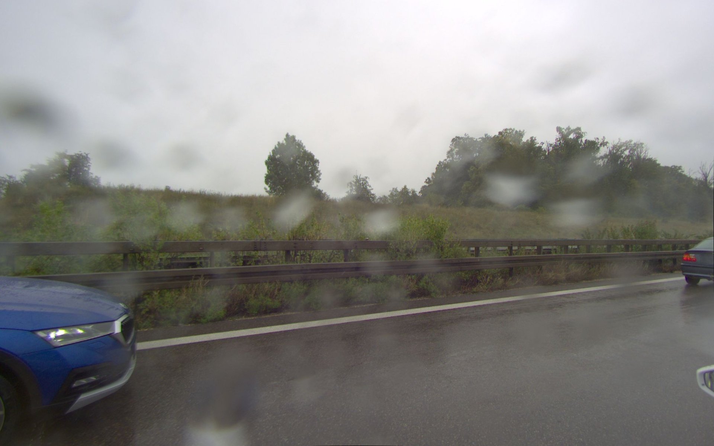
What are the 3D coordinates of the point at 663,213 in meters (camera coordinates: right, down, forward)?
(8.78, -0.35, 10.57)

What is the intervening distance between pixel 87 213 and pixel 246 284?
27785 mm

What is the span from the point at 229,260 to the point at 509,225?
4952cm

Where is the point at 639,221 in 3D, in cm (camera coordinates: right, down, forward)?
(1149, -16, 1503)

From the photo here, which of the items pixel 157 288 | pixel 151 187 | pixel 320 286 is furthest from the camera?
pixel 151 187

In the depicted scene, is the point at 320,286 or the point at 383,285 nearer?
the point at 320,286

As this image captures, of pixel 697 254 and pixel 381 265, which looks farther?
pixel 697 254

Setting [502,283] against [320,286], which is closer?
[320,286]

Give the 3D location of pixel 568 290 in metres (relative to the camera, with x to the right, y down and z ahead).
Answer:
(4.89, 1.46, 8.59)

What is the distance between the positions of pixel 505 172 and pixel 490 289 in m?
70.9

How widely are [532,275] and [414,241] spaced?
412 cm

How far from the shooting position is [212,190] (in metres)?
36.6

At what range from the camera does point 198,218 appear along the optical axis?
1195 inches

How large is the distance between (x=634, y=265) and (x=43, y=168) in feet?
248

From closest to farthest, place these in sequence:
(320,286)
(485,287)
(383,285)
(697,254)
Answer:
(320,286) → (383,285) → (485,287) → (697,254)

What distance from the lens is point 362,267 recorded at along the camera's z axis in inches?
301

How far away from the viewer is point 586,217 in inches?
2583

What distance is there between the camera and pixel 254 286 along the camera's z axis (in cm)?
663

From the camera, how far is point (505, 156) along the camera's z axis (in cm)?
7380

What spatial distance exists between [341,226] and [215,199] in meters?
30.5

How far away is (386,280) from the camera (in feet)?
25.0

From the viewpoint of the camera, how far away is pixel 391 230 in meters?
8.33

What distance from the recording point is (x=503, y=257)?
9.70 meters
